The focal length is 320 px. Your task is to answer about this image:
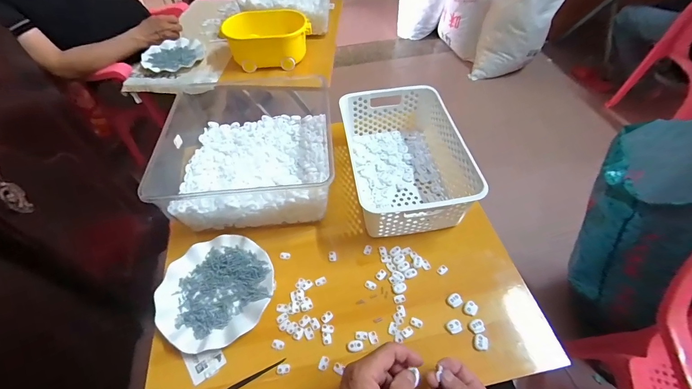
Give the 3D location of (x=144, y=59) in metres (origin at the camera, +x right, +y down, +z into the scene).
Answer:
(-0.601, -0.400, 0.942)

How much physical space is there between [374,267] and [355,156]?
251 millimetres

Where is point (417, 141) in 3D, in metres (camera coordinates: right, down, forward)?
(0.160, -0.120, 0.712)

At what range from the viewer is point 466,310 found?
1.622ft

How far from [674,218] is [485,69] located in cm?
133.2

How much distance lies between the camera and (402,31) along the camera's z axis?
201.0 centimetres

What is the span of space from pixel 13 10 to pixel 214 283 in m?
0.942

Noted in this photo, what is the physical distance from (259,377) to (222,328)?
9.2 cm

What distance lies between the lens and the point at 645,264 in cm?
66.6

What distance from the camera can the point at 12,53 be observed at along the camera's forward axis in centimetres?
66.3

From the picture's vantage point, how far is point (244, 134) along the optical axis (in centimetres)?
68.6

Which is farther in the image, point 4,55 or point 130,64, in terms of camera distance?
point 130,64

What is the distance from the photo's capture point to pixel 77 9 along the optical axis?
968 mm

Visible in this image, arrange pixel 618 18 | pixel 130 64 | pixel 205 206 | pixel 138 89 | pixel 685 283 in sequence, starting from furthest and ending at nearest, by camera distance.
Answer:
pixel 618 18 > pixel 130 64 > pixel 138 89 > pixel 685 283 > pixel 205 206

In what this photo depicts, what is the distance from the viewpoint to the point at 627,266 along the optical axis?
694 millimetres

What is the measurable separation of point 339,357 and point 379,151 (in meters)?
0.418

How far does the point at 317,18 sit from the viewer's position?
0.984 meters

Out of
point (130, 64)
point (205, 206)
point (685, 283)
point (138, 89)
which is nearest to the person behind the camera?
point (205, 206)

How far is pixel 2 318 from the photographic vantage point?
622 mm

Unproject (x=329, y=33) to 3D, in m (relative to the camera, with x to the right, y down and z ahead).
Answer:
(-0.054, -0.528, 1.037)

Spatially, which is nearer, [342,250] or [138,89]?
[342,250]

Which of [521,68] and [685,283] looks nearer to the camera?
[685,283]

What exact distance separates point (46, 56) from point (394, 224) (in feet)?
3.556
